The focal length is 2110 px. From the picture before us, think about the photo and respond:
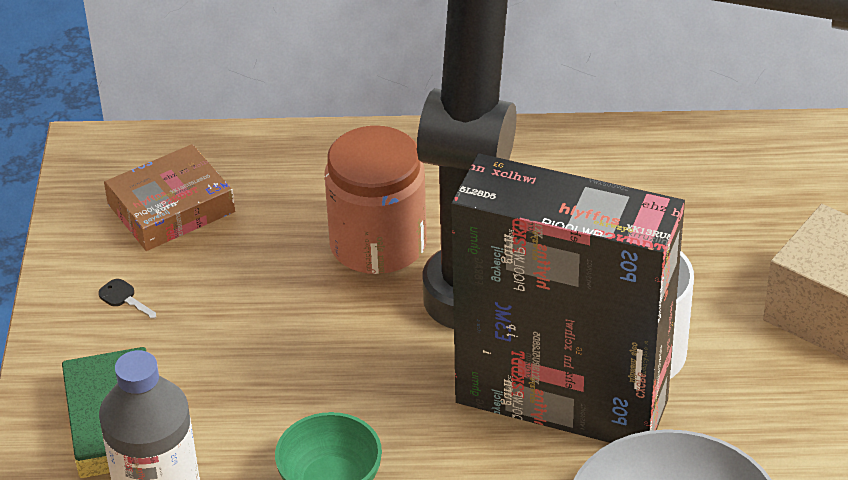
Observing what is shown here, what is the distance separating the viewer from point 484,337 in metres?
1.612

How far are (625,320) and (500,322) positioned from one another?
10.3cm

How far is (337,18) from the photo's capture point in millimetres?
2202

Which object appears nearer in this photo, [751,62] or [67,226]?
[67,226]

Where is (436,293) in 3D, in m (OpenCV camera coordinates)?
(0.010, 0.044, 1.719)

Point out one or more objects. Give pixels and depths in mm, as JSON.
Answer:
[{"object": "key", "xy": [122, 296], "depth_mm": 1768}, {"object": "jar", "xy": [375, 200], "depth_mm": 1723}]

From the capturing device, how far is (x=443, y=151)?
1612mm

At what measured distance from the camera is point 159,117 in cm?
229.6

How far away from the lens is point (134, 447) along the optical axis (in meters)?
1.514

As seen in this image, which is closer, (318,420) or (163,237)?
(318,420)

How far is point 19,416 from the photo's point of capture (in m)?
1.678

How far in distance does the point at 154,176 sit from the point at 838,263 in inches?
23.32

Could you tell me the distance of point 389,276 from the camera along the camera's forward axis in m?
1.783

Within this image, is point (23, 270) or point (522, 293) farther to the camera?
point (23, 270)

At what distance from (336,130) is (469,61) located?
1.186ft

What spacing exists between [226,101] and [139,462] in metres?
0.816

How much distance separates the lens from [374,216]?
1731 mm

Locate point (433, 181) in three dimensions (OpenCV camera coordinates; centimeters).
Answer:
(0.8, -5.2, 186.8)
